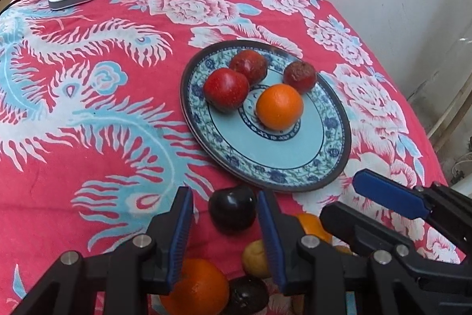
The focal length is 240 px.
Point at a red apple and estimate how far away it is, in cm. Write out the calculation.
Pixel: (226, 88)
Edges: (206, 79), (244, 99)
Size in the image = √((244 − 206)² + (99 − 79)²) = 43 px
Actual size ≈ 3.0 cm
Distance from the camera = focal length × actual size ÷ size in the image = 240 × 3.0 ÷ 43 = 16.7 cm
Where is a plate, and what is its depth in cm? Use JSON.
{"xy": [299, 158], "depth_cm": 17.8}
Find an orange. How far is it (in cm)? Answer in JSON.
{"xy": [199, 296], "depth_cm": 9.1}
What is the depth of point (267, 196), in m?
0.110
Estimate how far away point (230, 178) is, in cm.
15.8
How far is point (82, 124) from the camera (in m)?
0.148
